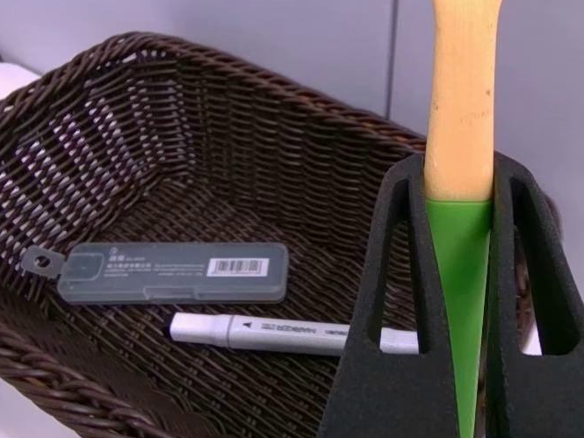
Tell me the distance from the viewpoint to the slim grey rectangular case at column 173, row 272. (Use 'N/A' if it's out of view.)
34.5 centimetres
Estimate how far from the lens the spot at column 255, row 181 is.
38.1 centimetres
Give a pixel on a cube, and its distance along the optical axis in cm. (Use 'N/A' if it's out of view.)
N/A
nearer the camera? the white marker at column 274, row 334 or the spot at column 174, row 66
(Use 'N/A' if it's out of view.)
The white marker at column 274, row 334
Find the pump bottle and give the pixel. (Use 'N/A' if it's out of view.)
N/A
